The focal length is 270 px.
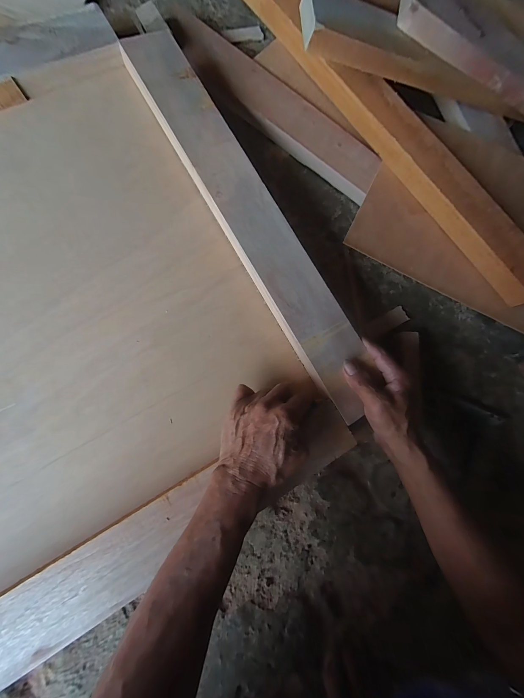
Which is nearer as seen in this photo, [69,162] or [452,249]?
[69,162]

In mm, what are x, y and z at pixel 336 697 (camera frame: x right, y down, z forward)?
(103, 482, 371)

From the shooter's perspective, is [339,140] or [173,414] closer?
[173,414]

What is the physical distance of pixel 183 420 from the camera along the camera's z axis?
1.189 ft

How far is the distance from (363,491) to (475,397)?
0.255 m

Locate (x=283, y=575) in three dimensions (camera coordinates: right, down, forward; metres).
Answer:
(0.033, 0.348, 0.411)

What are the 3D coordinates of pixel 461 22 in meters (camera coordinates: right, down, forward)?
(0.294, -0.480, 0.394)

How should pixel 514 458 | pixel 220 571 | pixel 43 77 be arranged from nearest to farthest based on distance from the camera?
1. pixel 220 571
2. pixel 43 77
3. pixel 514 458

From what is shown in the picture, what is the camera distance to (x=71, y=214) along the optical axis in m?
0.382

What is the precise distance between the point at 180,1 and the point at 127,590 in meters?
0.962

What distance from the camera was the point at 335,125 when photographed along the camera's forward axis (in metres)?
0.469

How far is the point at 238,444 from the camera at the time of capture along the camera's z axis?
299 millimetres

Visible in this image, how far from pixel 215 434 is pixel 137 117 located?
48.8cm

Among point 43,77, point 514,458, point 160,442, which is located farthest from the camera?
point 514,458

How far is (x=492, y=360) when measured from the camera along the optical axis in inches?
18.82

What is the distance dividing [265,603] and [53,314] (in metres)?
0.517

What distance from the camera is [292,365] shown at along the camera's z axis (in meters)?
0.383

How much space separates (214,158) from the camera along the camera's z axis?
38.1 cm

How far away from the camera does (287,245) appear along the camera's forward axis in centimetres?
37.4

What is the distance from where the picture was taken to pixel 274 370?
0.383 m

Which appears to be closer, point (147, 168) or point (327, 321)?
point (327, 321)

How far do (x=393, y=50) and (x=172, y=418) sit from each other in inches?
23.74

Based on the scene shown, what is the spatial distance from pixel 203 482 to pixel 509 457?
0.505 meters
